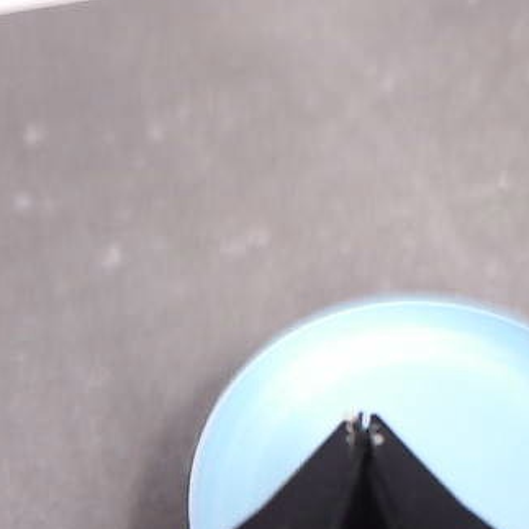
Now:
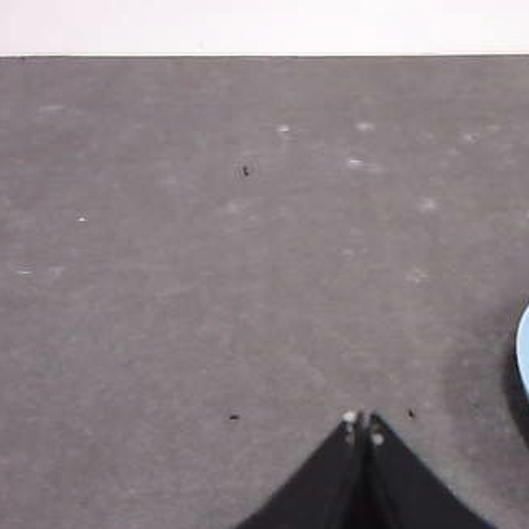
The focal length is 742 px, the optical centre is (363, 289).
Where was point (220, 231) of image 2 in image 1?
out of view
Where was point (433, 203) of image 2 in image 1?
[117, 253]
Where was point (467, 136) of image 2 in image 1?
[154, 132]
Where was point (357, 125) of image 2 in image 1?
[25, 135]
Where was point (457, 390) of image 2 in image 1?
out of view
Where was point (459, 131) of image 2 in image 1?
[145, 125]
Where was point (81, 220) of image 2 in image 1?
out of view
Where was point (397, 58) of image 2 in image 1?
[69, 6]
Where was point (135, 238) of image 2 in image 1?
out of view
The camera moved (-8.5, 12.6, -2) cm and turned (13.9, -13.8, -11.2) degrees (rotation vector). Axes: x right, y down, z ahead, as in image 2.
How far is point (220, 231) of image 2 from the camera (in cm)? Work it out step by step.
Match in image 1: out of view, so can't triangulate
Depth by eye ≈ 43.4 cm
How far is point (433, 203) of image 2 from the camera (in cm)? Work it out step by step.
Match in image 1: (117, 253)
Lens distortion: small
Without the rotation = (117, 253) rotated by (-13.9, 13.8, 11.2) degrees = (296, 403)
Shift in y = 403 − 203 = 200 px
Pixels from centre = 403 − 289 = 114 px
Depth = (focal length × move down − pixels from centre × move ahead) / shift = (742 × 12.6 − 114 × (-2)) / 200 = (9349.2 − (-228)) / 200 = 9577.2 / 200 = 47.9 cm
